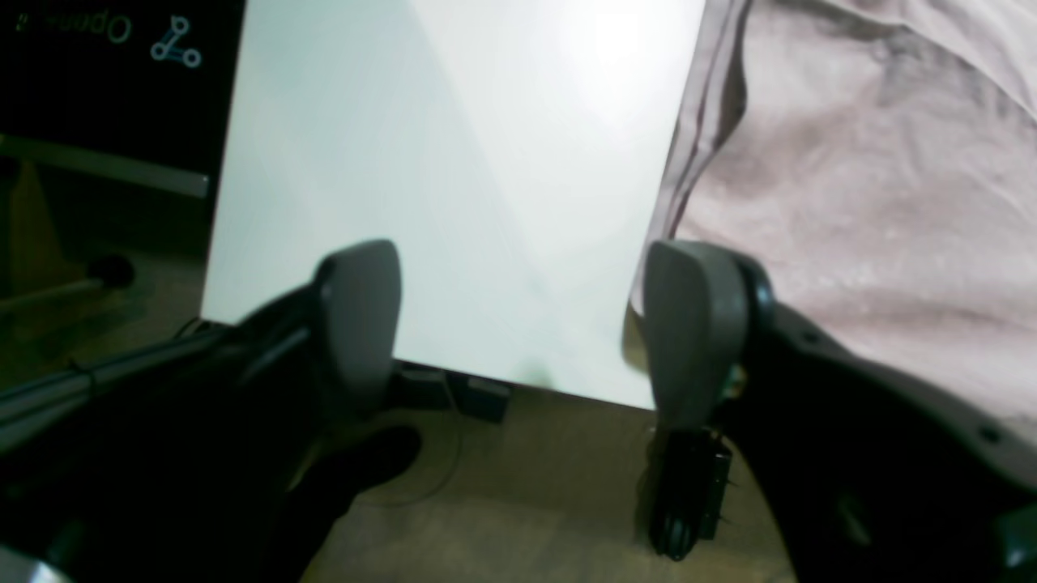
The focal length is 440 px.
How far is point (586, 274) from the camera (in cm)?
18.9
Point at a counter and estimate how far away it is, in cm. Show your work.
Position in the image: (487, 161)
Opposite edges: (225, 144), (655, 201)
Size in the image = √((655 − 225)² + (201 − 144)²) = 434 px
True size ≈ 18.3 cm
Depth = focal length × true size ÷ size in the image = 440 × 18.3 ÷ 434 = 18.6 cm
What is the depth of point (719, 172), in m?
0.186
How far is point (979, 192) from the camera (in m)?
0.187
